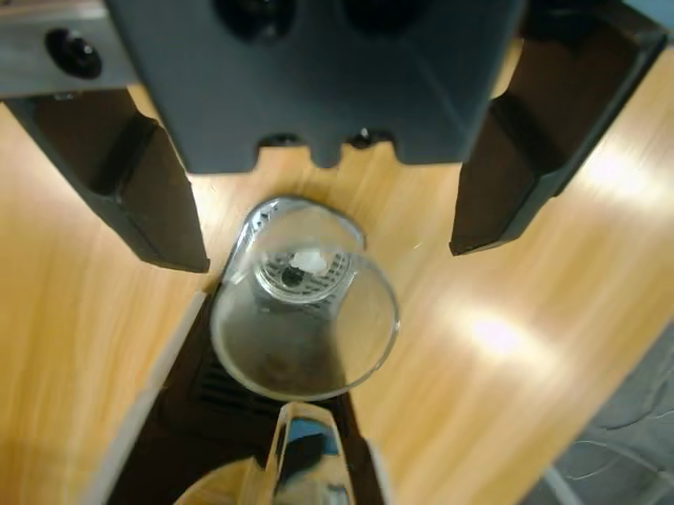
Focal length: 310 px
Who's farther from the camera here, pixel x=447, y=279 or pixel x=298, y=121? Pixel x=447, y=279
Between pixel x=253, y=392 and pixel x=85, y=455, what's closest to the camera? Pixel x=253, y=392
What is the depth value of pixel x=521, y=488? Approx. 346 mm
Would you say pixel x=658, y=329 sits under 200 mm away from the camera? No
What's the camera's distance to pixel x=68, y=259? Approx. 212 mm
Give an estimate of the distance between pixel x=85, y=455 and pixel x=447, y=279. Approx. 343 mm
